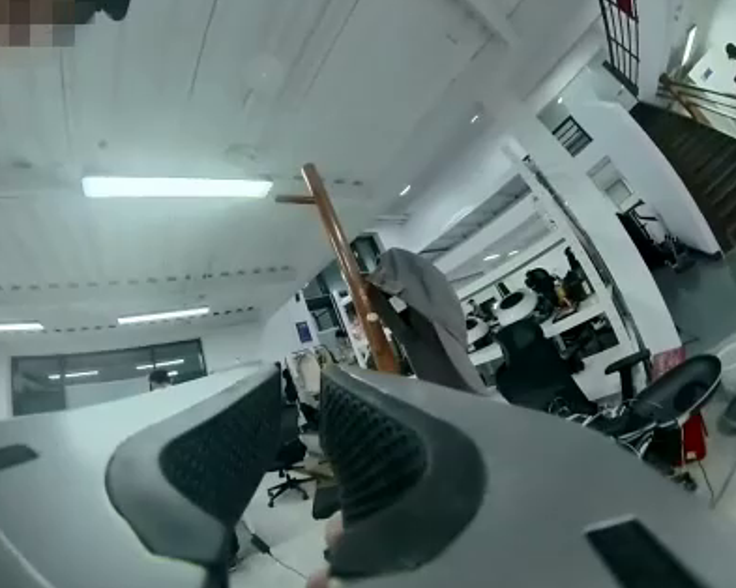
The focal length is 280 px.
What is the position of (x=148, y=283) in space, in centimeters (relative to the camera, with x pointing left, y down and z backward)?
(274.5, -0.6, -293.4)

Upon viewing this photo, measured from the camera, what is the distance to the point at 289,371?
5399 millimetres

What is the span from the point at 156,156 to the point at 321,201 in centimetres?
170.9

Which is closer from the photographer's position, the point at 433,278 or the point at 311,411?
the point at 433,278

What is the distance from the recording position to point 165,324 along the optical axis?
438.1 cm

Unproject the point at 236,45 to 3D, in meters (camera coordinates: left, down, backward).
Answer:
(0.632, -1.293, -1.004)

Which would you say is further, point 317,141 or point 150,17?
point 317,141

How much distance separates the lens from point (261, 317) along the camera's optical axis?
17.668ft

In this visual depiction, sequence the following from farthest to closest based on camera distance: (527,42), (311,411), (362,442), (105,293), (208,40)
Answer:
(311,411), (105,293), (527,42), (208,40), (362,442)

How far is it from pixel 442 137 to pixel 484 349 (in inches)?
74.52

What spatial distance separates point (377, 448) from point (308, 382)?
568.8 cm

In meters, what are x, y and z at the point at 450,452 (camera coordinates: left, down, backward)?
(-0.023, 0.042, -0.075)

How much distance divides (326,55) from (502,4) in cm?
143.9

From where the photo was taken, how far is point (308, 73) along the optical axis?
1.39m

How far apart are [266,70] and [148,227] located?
1.94 metres

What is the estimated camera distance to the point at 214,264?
10.584 feet

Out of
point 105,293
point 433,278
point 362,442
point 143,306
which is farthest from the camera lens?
point 143,306

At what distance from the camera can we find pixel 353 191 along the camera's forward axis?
2.77 m

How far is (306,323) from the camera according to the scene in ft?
18.83

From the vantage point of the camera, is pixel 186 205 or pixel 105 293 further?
pixel 105 293

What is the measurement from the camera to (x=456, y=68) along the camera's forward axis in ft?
6.12

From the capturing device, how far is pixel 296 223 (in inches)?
123.05

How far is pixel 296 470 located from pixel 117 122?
13.810 feet
